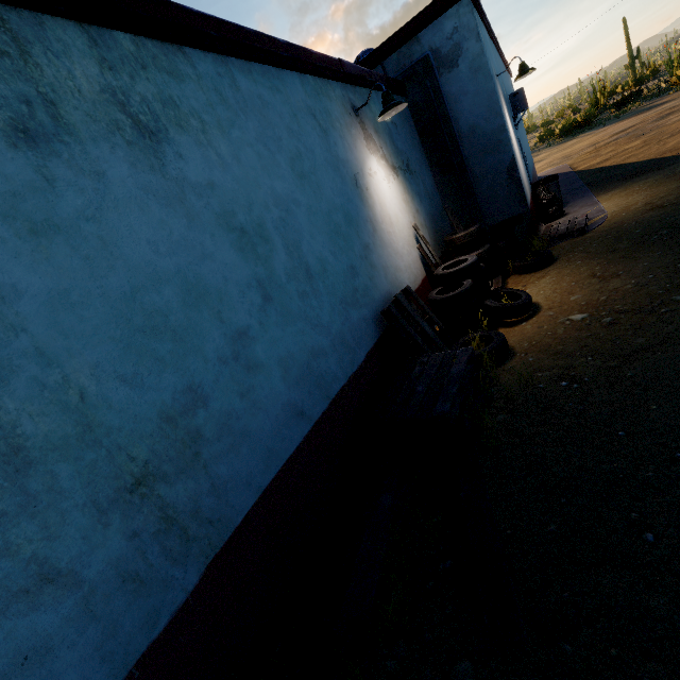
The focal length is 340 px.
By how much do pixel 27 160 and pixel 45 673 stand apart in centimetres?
236

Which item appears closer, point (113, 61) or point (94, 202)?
point (94, 202)

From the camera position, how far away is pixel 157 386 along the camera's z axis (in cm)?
202

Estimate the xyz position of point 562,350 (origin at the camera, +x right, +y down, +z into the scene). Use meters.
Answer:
(2.46, 0.11, 3.76)

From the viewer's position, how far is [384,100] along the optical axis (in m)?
4.79

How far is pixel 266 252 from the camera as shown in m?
2.97

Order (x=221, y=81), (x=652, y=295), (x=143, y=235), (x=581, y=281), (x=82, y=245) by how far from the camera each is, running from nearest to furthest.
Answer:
(x=82, y=245)
(x=143, y=235)
(x=221, y=81)
(x=652, y=295)
(x=581, y=281)

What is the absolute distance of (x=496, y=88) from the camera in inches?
275

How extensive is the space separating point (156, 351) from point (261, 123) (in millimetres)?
2512

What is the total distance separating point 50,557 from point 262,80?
4113 mm

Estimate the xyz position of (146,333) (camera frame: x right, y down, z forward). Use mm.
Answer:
(-1156, -41, 2027)

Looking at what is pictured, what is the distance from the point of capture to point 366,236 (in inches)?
178

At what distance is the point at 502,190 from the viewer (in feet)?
23.9

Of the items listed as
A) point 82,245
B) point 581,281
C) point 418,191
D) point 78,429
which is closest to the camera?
point 78,429

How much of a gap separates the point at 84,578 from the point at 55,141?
224cm

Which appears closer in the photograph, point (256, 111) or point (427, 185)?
point (256, 111)

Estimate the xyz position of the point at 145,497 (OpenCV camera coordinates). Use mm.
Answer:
(-1058, 857, 1846)

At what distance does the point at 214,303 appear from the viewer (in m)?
2.45

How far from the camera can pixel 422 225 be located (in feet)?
21.1

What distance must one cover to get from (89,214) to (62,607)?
6.38ft

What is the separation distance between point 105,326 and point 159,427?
0.64 m

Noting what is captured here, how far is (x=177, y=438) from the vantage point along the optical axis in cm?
205

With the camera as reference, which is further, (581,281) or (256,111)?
(581,281)
